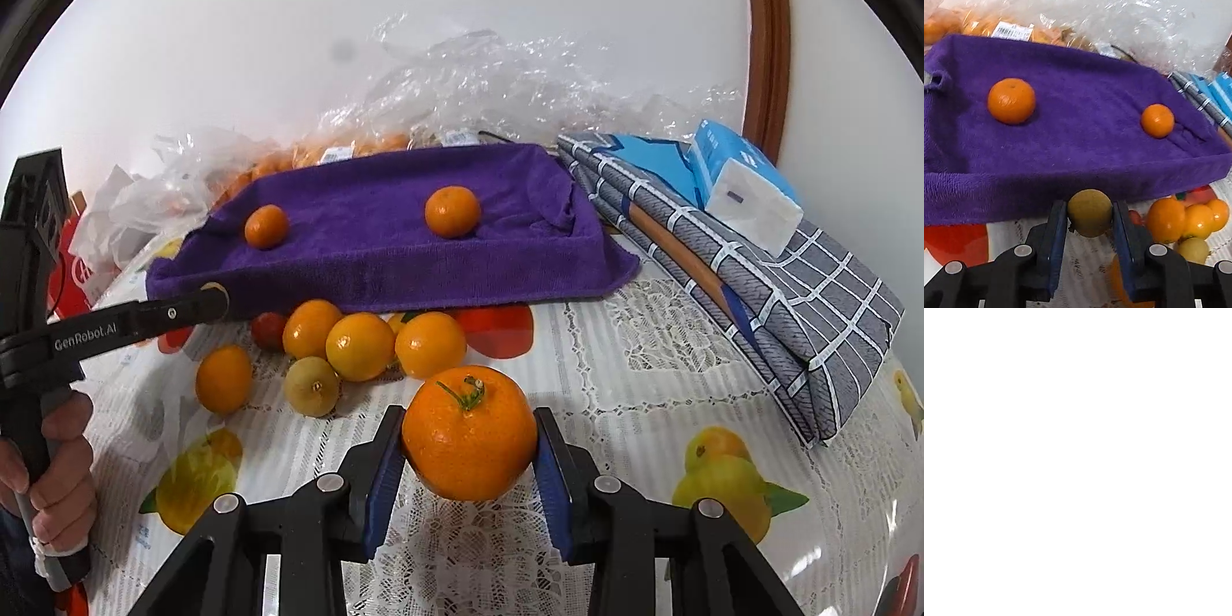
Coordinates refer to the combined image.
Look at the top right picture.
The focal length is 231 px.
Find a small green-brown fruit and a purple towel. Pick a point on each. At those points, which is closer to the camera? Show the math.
Small green-brown fruit: pixel (1088, 212), depth ≈ 11.0 cm
Purple towel: pixel (1078, 128), depth ≈ 22.5 cm
Comparison: 11.0 < 22.5
Closer: small green-brown fruit
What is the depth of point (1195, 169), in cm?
20.8
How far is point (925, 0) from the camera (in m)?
0.20
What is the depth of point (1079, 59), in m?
0.30
